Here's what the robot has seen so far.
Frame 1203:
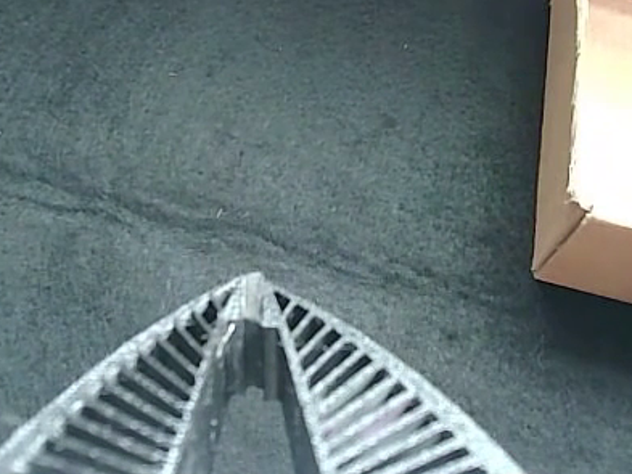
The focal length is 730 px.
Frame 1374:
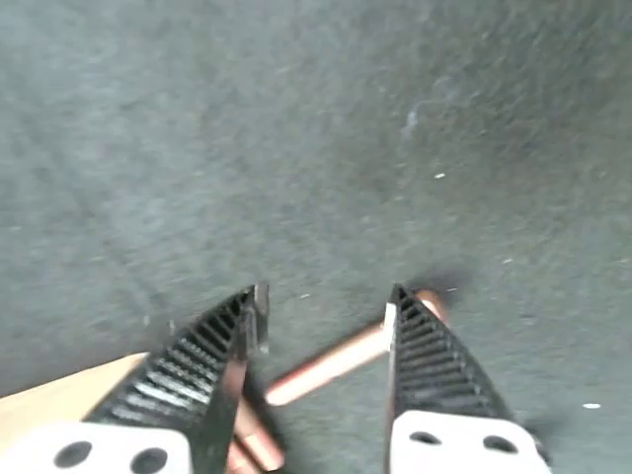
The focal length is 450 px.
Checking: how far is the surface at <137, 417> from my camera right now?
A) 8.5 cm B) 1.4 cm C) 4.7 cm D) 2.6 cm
A

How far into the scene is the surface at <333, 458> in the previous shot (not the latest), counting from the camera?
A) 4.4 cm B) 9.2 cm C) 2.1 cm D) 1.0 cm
B

